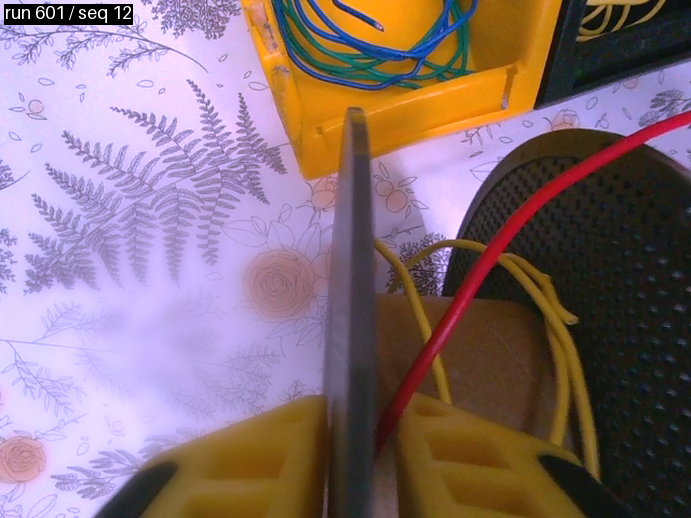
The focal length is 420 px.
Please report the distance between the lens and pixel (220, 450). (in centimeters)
That's 6.9 cm.

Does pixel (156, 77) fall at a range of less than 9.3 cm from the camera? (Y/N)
N.

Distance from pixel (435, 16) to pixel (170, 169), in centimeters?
It's about 16.7 cm.

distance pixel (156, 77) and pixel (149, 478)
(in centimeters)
It's about 22.2 cm.

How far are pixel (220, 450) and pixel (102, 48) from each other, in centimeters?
Around 23.8 cm.

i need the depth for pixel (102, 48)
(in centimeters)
Roughly 22.2 cm from the viewpoint.

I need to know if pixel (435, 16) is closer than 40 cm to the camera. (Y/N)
Y.

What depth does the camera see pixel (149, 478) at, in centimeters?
Roughly 6.2 cm.

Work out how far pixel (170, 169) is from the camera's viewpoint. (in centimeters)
It's roughly 22.9 cm from the lens.

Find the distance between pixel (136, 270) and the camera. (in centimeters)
Estimated at 23.1 cm.

